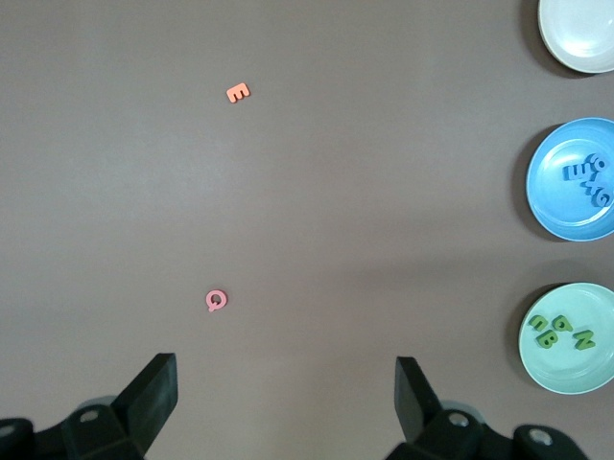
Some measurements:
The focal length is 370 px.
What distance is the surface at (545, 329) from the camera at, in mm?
641 mm
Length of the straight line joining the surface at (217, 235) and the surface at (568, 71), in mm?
628 mm
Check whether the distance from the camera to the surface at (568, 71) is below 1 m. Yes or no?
yes
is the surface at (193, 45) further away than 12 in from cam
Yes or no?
yes
